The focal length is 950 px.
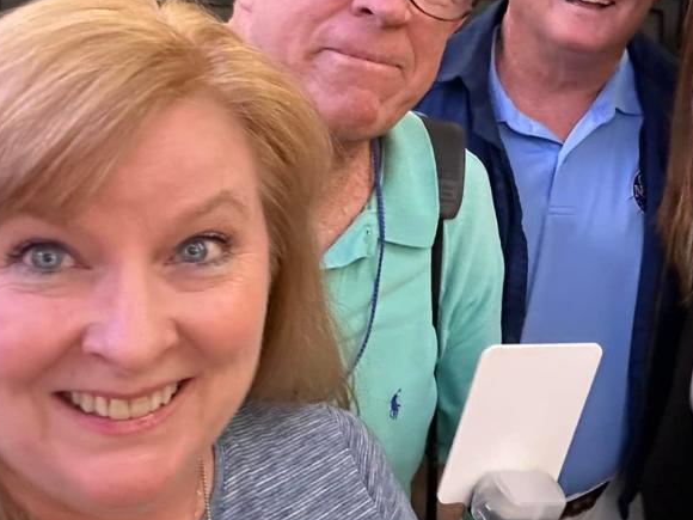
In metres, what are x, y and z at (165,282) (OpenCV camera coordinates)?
(-0.13, 0.02, 0.72)

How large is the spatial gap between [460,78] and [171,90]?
103 centimetres

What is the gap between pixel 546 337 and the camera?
1585mm

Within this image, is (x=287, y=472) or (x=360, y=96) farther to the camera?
(x=360, y=96)

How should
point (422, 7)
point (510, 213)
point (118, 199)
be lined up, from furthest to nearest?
point (510, 213), point (422, 7), point (118, 199)

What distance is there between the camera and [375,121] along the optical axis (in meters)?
1.10

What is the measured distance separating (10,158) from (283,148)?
0.22 metres

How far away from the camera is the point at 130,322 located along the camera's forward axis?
2.25 feet

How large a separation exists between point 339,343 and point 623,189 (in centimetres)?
78

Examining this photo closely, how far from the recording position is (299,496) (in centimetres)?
89

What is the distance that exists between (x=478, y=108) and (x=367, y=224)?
0.58m

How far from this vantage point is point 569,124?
5.42 ft

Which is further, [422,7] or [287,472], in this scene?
[422,7]

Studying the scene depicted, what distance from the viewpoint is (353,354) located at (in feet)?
3.62

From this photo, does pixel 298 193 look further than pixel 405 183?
No

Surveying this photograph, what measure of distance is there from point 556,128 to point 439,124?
1.50 ft

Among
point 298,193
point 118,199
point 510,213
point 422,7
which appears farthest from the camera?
point 510,213

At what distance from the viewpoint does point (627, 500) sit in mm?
1655

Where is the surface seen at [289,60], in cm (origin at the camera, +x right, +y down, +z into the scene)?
(-6, -23, 110)

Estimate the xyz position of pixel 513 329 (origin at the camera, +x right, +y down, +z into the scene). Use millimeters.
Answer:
(275, 114, 1552)

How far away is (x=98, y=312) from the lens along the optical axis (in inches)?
27.1

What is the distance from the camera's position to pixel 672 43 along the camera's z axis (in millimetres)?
4246

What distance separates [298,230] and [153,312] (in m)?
0.20
